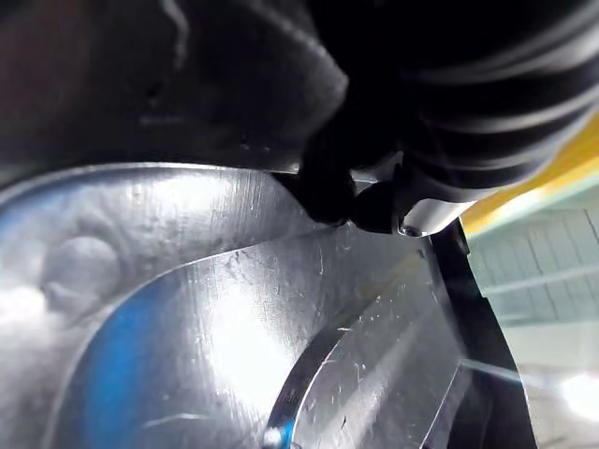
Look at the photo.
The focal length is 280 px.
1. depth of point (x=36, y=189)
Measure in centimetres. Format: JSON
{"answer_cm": 4.9}
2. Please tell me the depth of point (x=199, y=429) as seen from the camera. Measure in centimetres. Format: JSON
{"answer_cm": 9.9}
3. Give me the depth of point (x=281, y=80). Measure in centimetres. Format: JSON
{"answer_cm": 9.4}
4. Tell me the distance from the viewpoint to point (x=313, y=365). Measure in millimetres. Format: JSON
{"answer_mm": 109}
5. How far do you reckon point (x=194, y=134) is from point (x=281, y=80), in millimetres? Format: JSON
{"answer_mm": 37}
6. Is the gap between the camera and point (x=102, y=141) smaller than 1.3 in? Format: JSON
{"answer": false}
